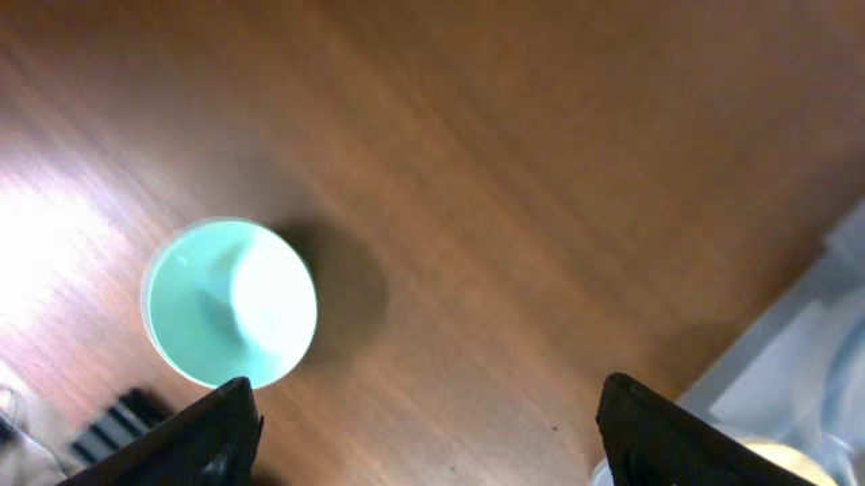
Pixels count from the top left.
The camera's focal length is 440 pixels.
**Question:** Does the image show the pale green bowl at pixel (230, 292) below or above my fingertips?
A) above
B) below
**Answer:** A)

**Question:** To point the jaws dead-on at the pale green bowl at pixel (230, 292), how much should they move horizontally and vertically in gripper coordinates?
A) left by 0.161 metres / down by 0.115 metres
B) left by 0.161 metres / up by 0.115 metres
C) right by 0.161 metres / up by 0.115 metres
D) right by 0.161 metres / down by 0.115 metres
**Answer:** A)

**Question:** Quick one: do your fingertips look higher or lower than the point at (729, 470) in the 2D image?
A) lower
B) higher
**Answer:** B)

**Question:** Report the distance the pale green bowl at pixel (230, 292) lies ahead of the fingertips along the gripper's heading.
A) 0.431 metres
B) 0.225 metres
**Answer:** B)

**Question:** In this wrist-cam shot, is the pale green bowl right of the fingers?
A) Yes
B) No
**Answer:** B)

